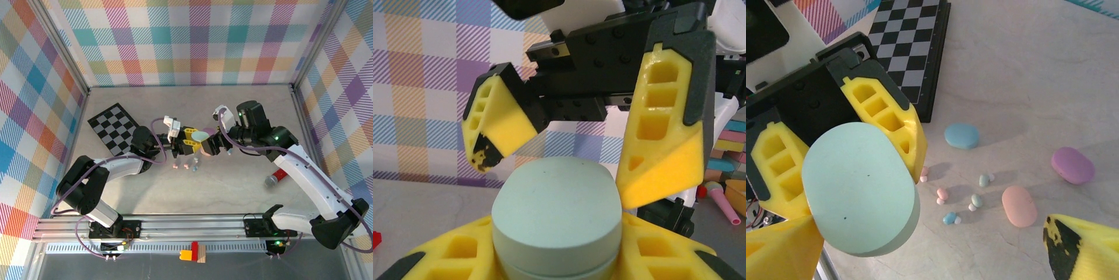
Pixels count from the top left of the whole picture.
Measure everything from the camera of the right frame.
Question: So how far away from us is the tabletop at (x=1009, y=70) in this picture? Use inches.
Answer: 18.2 in

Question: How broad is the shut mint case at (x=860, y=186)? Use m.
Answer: 0.040 m

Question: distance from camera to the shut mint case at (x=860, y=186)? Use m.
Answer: 0.089 m

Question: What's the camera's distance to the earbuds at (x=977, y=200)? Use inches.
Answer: 14.1 in

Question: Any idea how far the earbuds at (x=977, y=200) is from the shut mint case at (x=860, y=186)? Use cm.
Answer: 29.8 cm

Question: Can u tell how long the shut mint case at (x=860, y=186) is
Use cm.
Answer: 5.7 cm

